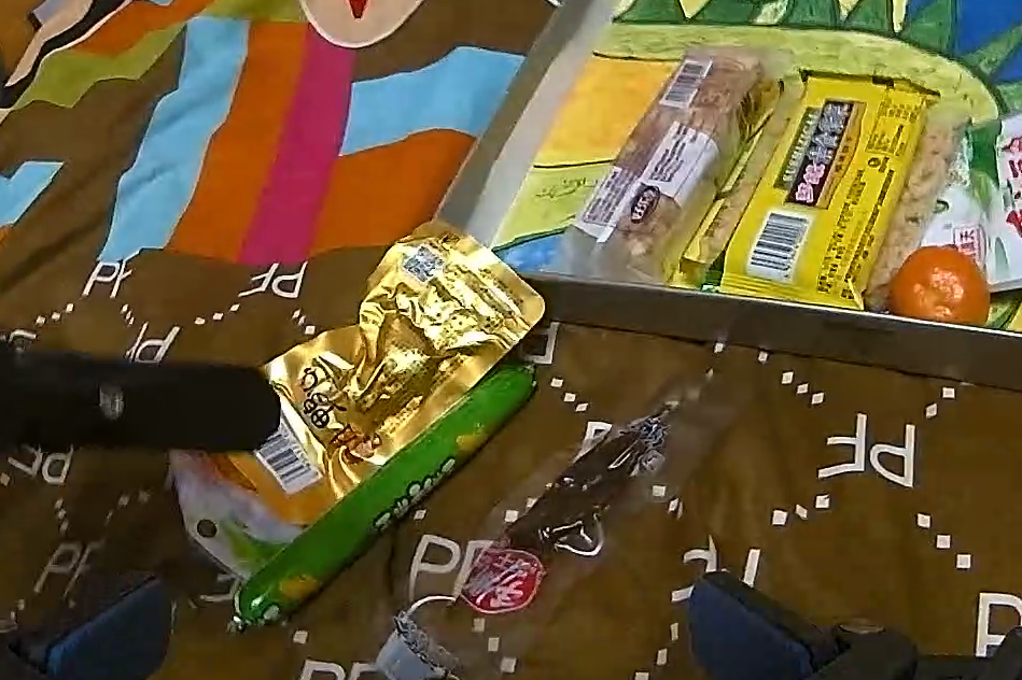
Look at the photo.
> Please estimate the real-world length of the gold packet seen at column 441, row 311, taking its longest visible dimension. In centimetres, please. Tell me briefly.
It measures roughly 13.0 cm.
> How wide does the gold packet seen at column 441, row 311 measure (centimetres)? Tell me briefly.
roughly 5.2 cm
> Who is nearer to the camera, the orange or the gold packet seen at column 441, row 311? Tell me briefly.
The orange is nearer.
